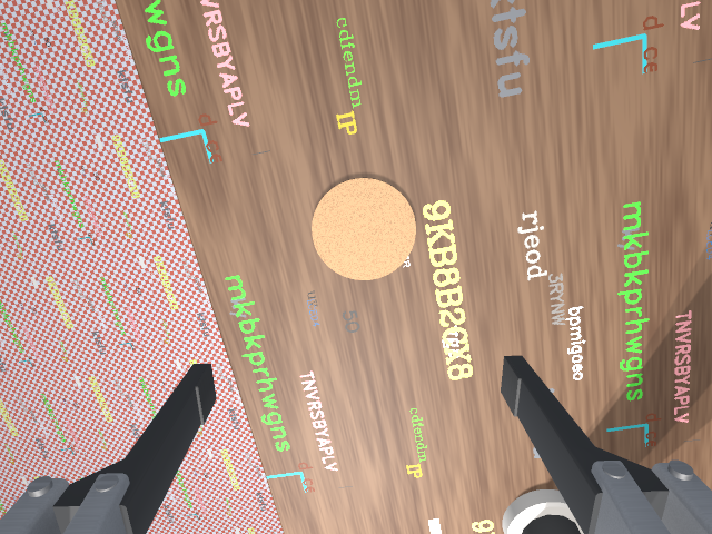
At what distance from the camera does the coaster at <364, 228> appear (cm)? 38.5 centimeters
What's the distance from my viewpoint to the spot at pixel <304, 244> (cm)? 39.6 centimeters
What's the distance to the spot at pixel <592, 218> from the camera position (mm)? 380 millimeters
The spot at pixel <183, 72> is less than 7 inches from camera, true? No
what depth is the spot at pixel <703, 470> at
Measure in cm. 45.3 centimeters
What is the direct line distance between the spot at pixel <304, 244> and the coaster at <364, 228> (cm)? 5.7 centimeters
